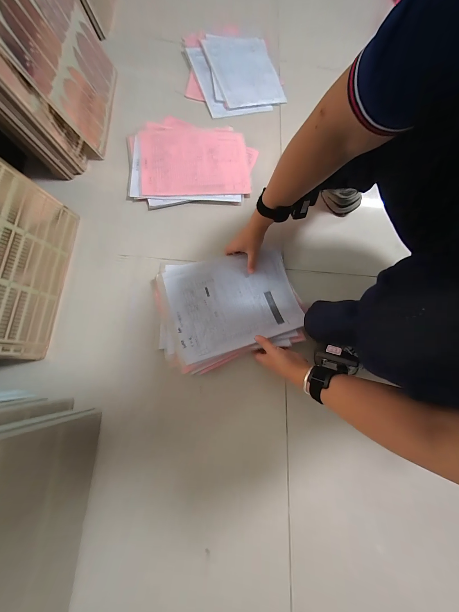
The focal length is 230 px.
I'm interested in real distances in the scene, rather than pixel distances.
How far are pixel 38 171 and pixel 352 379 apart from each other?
33.29 inches

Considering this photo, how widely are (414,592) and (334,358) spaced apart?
1.20 m

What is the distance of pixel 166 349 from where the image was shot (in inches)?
20.28

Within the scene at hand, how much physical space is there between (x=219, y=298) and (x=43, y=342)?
0.40 metres

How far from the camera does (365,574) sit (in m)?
0.91

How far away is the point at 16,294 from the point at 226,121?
78.6 cm

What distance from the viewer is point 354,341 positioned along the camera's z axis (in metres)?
0.46

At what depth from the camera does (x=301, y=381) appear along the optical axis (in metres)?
0.41

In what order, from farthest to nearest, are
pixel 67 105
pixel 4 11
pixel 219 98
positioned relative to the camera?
pixel 219 98 > pixel 67 105 > pixel 4 11

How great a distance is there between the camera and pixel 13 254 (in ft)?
1.46

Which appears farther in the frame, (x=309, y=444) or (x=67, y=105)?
(x=309, y=444)

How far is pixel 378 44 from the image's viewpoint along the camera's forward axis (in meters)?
0.21

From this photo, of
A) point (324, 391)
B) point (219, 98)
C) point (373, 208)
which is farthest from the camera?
point (219, 98)

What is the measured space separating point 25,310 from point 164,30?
1348mm

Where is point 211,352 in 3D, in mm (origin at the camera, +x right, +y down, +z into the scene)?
(-40, 102, 496)

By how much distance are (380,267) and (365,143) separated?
455 mm

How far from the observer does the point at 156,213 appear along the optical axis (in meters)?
0.62

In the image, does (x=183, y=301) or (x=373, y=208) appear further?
(x=373, y=208)

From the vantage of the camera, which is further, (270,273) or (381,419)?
(270,273)

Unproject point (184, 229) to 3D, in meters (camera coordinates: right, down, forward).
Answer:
(-0.129, -0.221, 0.657)

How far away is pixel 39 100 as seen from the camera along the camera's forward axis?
47.9 centimetres

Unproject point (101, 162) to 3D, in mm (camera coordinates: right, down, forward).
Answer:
(-351, -393, 624)

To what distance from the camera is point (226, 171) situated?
0.66 m
